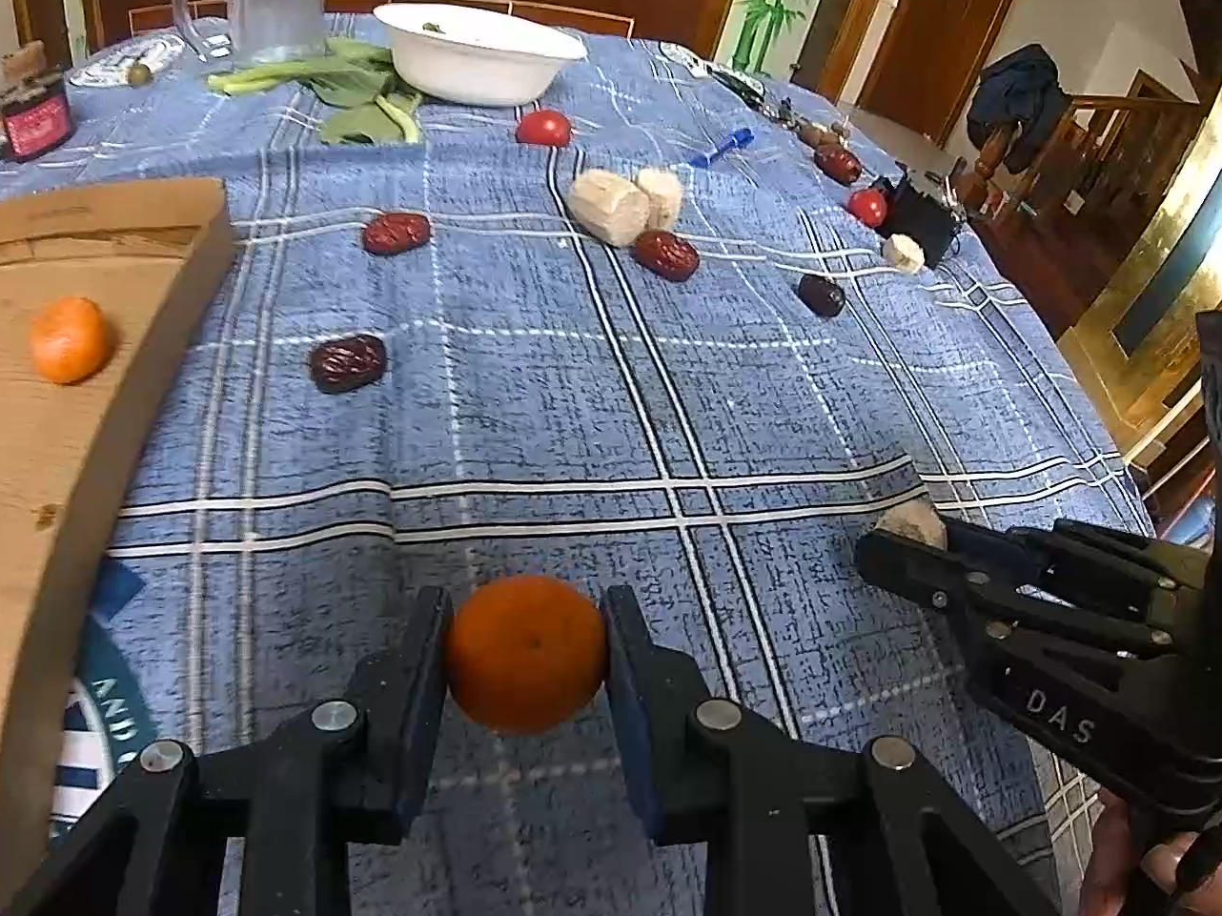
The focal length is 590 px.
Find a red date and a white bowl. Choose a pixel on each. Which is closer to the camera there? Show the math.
Red date: pixel (340, 364), depth ≈ 18.9 cm
White bowl: pixel (483, 54), depth ≈ 30.3 cm
Depths: 18.9 < 30.3
Closer: red date
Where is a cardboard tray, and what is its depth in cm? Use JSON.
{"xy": [124, 244], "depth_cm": 21.5}
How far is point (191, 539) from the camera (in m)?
0.154
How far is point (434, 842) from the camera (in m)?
0.118
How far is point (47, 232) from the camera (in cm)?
20.1
